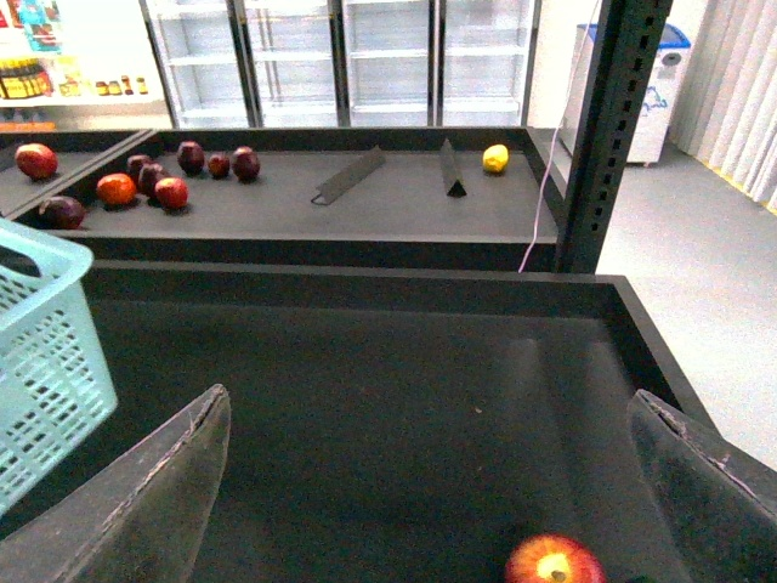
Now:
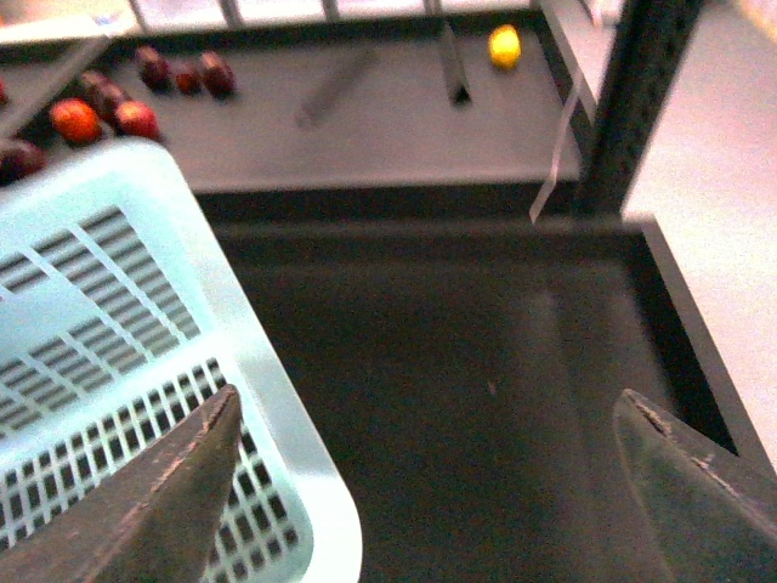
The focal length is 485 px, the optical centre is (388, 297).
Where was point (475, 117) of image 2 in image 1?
[467, 204]
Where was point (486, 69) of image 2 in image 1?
[479, 174]
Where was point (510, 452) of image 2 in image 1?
[494, 463]
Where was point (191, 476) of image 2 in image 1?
on the gripper
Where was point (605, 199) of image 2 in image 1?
[579, 258]
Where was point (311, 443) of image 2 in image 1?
moved
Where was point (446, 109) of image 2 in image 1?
[443, 198]
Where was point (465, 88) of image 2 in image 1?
[460, 182]
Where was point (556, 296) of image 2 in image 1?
[539, 340]
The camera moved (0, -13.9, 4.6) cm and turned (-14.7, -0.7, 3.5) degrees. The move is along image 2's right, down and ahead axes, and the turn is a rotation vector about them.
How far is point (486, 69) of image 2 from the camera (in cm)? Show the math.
In image 1: (479, 174)
Lens distortion: small
Corrected for the turn = (479, 174) rotated by (14.7, 0.7, -3.5) degrees = (483, 22)
Disparity in y = 22 − 69 = -47 px
Pixels from centre = 22 − 297 = -275 px
Depth = (focal length × move down − pixels from centre × move ahead) ÷ disparity = (485 × (-13.9) − (-275) × 4.6) ÷ (-47) = (-6741.5 − (-1265)) ÷ (-47) = -5476.5 ÷ (-47) = 116.5 cm
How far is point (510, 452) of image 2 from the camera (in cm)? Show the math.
In image 1: (494, 463)
Lens distortion: small
Corrected for the turn = (494, 463) rotated by (14.7, 0.7, -3.5) degrees = (501, 326)
Disparity in y = 326 − 452 = -126 px
Pixels from centre = 326 − 297 = 29 px
Depth = (focal length × move down − pixels from centre × move ahead) ÷ disparity = (485 × (-13.9) − 29 × 4.6) ÷ (-126) = (-6741.5 − 133.4) ÷ (-126) = -6874.9 ÷ (-126) = 54.6 cm
